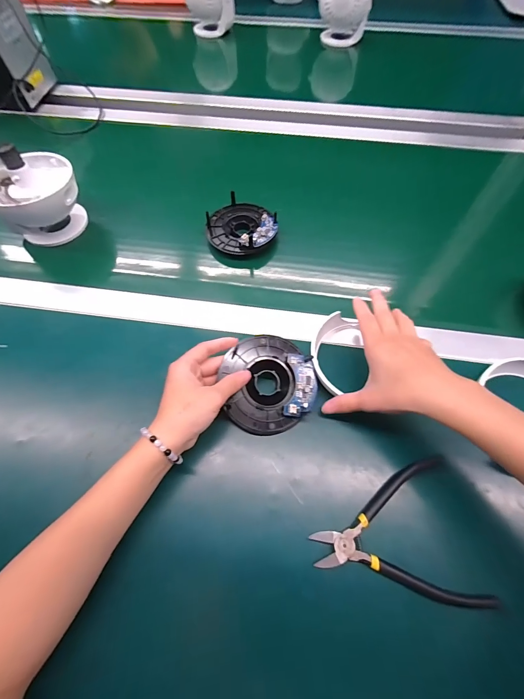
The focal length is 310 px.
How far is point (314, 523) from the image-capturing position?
0.939 feet

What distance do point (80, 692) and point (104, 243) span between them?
103.6 centimetres

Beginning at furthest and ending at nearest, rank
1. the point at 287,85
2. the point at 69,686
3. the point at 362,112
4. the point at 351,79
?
1. the point at 287,85
2. the point at 351,79
3. the point at 362,112
4. the point at 69,686

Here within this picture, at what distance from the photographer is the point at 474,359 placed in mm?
362

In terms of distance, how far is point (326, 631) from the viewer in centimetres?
25.1

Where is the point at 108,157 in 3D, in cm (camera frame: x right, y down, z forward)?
(-43.2, -53.8, 86.5)

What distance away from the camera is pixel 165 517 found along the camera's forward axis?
287mm

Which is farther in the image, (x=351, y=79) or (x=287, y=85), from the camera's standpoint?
(x=287, y=85)

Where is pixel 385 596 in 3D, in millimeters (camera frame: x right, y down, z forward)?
(103, 207, 258)

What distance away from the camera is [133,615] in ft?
0.849

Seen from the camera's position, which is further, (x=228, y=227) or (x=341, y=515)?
(x=228, y=227)

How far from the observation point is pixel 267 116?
0.723 m

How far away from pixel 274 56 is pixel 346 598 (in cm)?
138.0

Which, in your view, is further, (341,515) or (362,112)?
(362,112)

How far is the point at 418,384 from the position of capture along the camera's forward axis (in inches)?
9.97

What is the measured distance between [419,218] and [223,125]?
62.3 centimetres

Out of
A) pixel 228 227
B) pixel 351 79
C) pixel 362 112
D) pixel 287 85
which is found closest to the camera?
pixel 228 227

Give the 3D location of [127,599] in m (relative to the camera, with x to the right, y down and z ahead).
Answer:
(-0.114, 0.211, 0.261)

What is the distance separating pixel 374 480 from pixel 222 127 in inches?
31.16

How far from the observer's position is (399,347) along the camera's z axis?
284mm

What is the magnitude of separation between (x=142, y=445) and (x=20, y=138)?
80.2cm

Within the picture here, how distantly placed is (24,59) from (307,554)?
910mm

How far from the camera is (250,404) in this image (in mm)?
319
